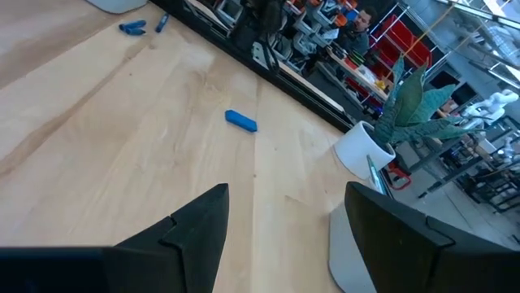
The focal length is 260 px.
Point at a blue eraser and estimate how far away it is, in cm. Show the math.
Position in the image: (236, 118)
Opposite edges: (225, 113), (256, 128)
Apparent span = √((256 - 225)² + (128 - 113)²) = 34 px
Physical span ≈ 5.0 cm
Depth = focal length × physical span / apparent span = 260 × 5.0 / 34 = 38.2 cm
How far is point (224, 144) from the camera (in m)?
0.323
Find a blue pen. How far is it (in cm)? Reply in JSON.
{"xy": [161, 24], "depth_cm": 42.0}
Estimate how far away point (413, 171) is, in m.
3.343
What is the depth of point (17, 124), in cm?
18.8
